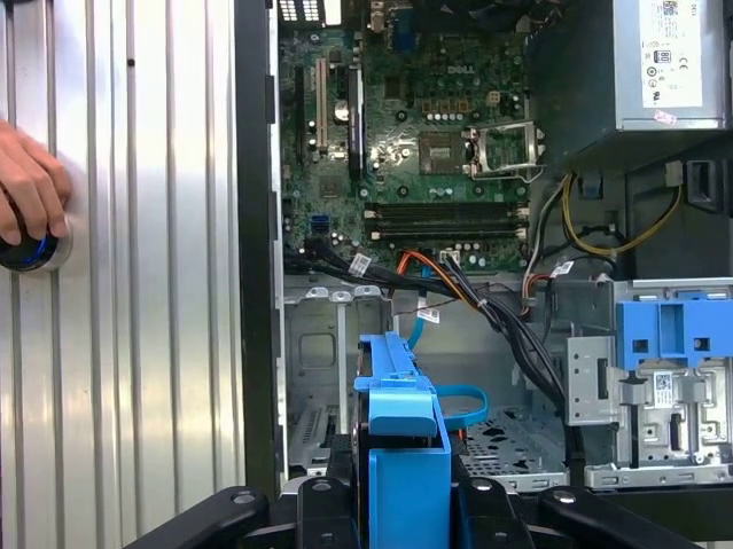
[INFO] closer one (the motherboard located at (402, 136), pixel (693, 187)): pixel (693, 187)
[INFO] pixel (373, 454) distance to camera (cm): 11.9
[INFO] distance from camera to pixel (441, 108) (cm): 45.2
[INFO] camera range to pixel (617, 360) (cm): 30.6
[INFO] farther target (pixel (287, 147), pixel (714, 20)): pixel (287, 147)
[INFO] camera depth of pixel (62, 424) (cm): 45.1
